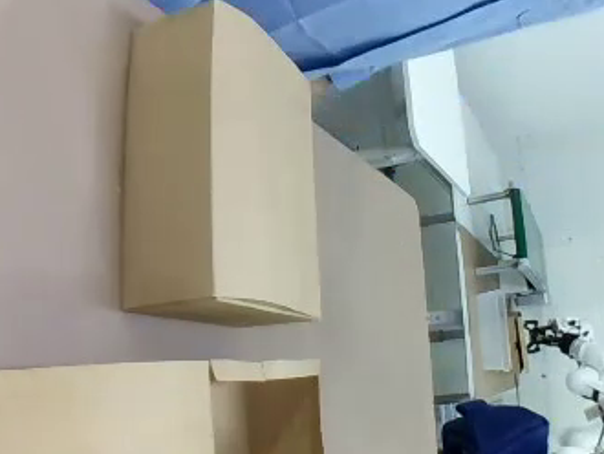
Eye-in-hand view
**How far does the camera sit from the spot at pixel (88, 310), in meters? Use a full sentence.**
The distance from the camera to the spot at pixel (88, 310) is 0.459 meters.

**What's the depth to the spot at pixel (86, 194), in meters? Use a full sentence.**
From where the picture was taken, the spot at pixel (86, 194) is about 0.475 meters away.

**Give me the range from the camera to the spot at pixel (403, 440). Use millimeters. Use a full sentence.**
The spot at pixel (403, 440) sits 1016 millimeters from the camera.

